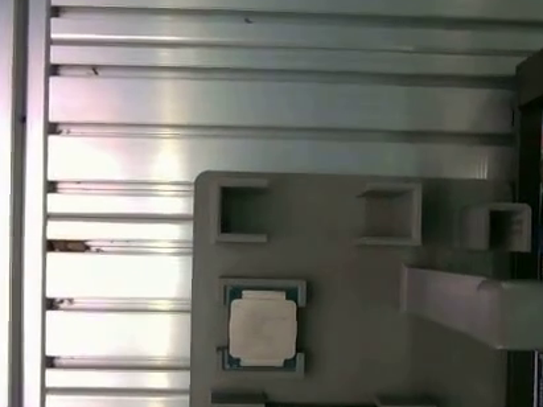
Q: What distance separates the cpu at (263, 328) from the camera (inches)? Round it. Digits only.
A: 13
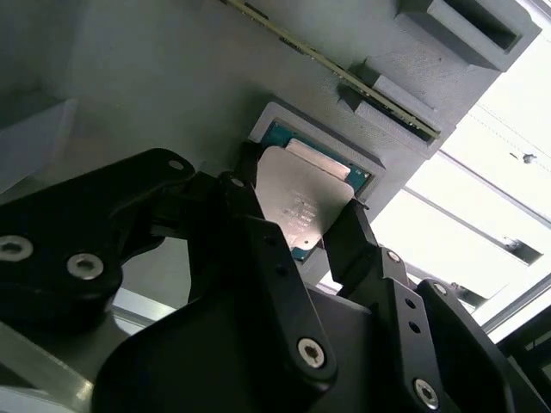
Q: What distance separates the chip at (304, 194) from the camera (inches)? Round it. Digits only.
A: 6
